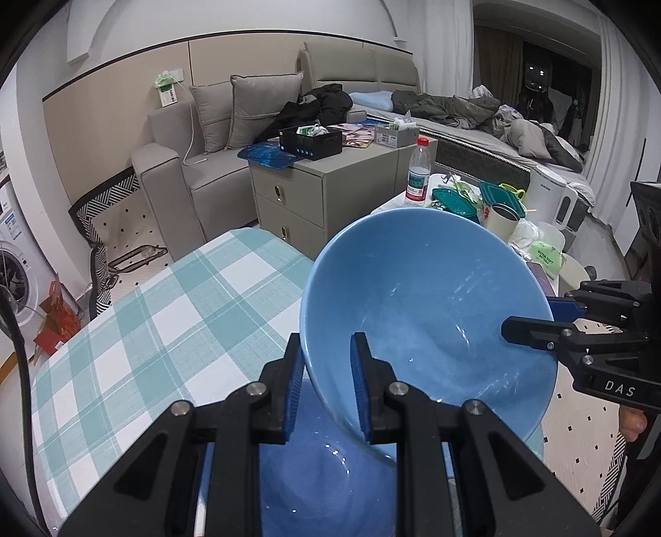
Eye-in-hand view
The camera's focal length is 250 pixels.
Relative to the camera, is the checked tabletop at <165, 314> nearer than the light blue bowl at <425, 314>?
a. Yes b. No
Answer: b
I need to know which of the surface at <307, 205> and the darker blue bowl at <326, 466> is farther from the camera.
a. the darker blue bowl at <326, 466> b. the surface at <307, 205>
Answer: b
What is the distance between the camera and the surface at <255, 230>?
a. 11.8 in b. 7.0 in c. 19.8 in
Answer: c
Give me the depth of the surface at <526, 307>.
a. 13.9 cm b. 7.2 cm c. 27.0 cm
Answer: a
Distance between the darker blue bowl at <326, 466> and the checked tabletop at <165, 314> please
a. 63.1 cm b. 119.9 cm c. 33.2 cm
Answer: c
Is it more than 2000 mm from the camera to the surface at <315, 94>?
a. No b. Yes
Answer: a
